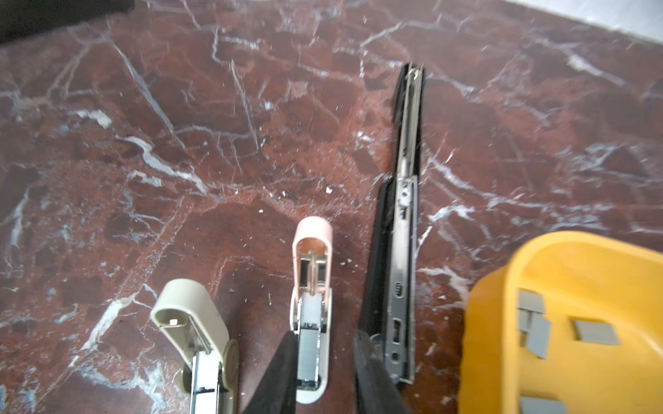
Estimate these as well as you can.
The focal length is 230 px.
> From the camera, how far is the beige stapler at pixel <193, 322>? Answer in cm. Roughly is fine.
The beige stapler at pixel <193, 322> sits about 12 centimetres away.
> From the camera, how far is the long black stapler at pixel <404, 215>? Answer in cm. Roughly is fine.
The long black stapler at pixel <404, 215> sits about 18 centimetres away.
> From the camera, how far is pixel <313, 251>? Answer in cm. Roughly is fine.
Pixel <313, 251> sits about 13 centimetres away.
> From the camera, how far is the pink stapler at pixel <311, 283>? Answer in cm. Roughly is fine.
The pink stapler at pixel <311, 283> sits about 15 centimetres away.
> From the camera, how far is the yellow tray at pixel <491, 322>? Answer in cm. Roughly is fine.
The yellow tray at pixel <491, 322> sits about 13 centimetres away.
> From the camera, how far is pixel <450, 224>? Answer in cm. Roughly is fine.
Pixel <450, 224> sits about 21 centimetres away.
